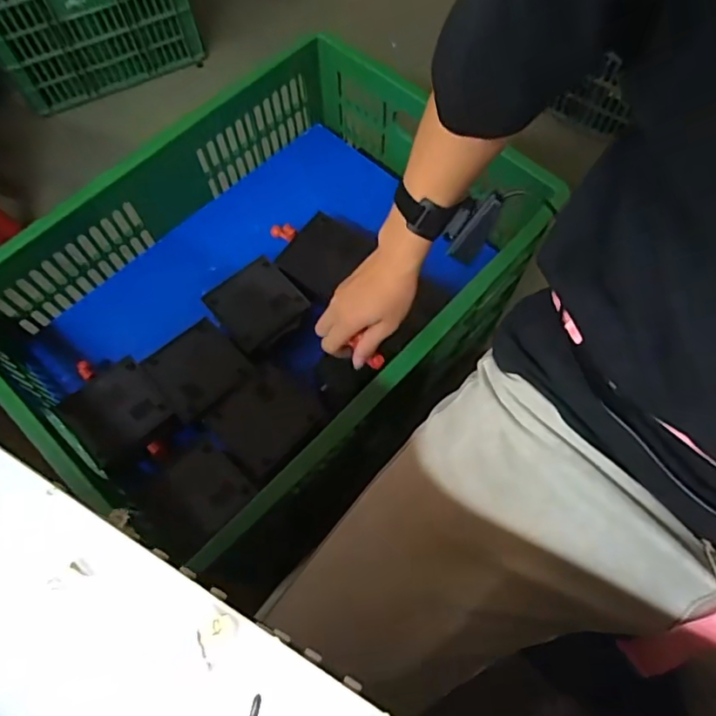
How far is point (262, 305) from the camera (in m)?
0.715
